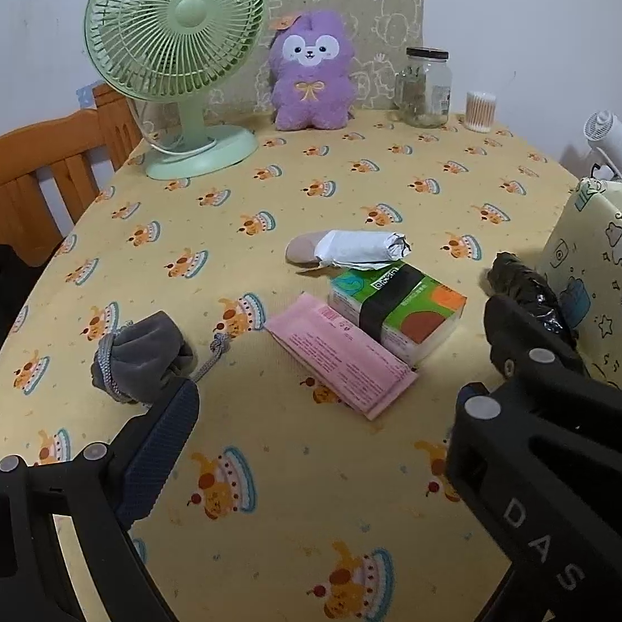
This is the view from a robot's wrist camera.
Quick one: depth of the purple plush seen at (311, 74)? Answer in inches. 18.2 in
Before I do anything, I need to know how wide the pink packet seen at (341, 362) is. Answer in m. 0.039 m
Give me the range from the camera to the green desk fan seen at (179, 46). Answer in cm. 27.1 cm
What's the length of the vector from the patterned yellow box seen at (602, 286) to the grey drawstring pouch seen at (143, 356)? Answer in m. 0.266 m
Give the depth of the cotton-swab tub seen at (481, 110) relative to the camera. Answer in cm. 51.0 cm
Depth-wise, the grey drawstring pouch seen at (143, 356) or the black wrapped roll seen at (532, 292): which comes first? the grey drawstring pouch
